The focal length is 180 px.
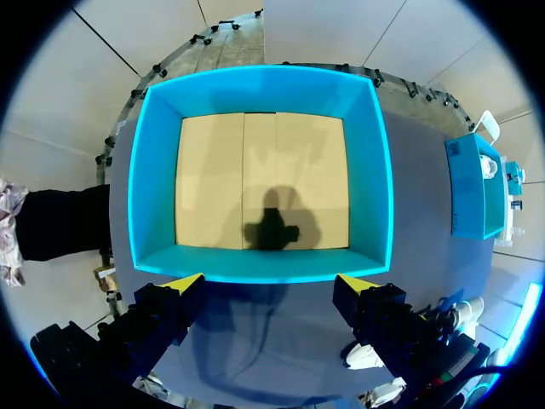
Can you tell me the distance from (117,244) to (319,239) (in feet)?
1.655

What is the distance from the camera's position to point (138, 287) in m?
0.344

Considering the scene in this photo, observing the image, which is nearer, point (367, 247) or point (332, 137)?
point (367, 247)

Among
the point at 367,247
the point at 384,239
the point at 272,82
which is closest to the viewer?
the point at 384,239

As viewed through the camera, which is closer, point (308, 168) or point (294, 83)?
point (294, 83)

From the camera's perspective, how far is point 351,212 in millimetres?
330

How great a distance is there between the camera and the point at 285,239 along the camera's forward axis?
339 mm

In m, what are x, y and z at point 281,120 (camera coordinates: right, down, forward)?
(0.021, -0.180, 0.338)

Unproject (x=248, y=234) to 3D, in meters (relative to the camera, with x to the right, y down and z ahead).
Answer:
(-0.043, 0.050, 0.339)

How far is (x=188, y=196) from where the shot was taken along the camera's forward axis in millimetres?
338

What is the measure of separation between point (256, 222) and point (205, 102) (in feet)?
0.840

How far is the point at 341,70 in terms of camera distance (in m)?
1.074

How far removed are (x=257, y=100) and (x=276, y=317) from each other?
446 mm

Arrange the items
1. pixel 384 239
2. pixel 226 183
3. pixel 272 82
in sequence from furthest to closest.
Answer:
pixel 226 183
pixel 272 82
pixel 384 239

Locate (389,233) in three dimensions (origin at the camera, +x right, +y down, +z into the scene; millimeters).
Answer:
(161, 33, 205)

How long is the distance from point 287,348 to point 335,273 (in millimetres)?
301

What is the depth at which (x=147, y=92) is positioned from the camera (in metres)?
0.203

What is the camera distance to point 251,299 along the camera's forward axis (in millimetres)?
344

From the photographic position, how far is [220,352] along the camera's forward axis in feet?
1.128

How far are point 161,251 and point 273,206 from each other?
226mm

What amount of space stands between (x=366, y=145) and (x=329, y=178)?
0.343 feet

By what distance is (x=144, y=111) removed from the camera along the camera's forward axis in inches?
7.99
